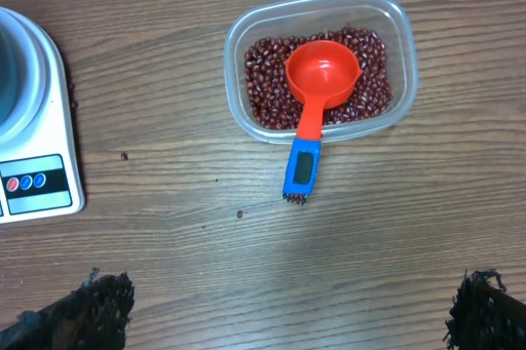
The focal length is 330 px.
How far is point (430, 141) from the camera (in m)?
0.348
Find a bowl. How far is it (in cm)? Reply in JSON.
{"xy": [304, 15], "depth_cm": 28.9}
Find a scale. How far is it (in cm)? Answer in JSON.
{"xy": [26, 185], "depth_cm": 33.9}
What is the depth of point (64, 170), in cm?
33.7
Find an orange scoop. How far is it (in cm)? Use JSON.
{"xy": [323, 69], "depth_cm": 31.4}
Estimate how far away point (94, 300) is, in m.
0.077
